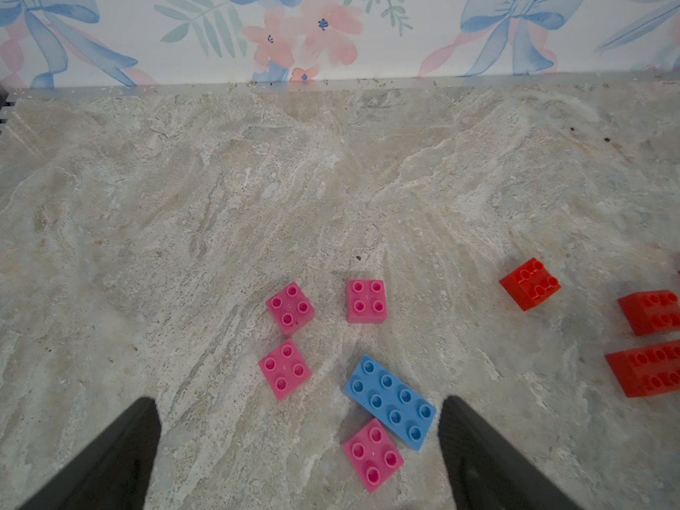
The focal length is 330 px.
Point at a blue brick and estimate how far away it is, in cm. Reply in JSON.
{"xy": [396, 405], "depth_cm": 24.7}
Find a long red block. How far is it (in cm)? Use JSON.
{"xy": [663, 368], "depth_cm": 26.2}
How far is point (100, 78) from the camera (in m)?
0.449
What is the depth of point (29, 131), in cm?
40.2
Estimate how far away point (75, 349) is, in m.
0.285
